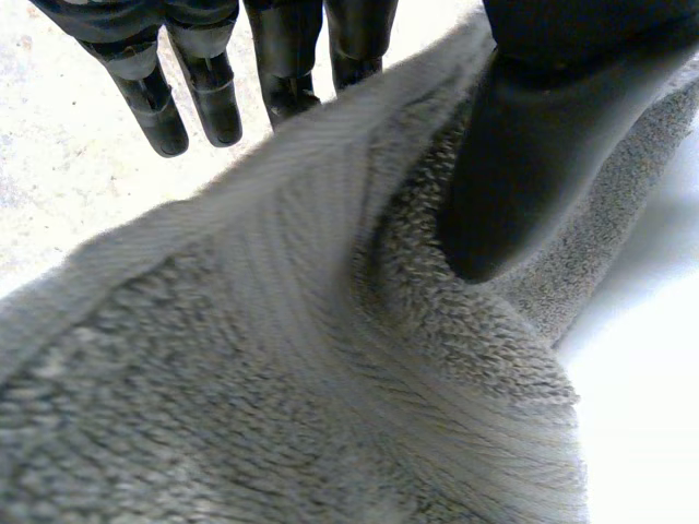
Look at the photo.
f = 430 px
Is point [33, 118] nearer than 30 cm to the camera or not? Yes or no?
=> No
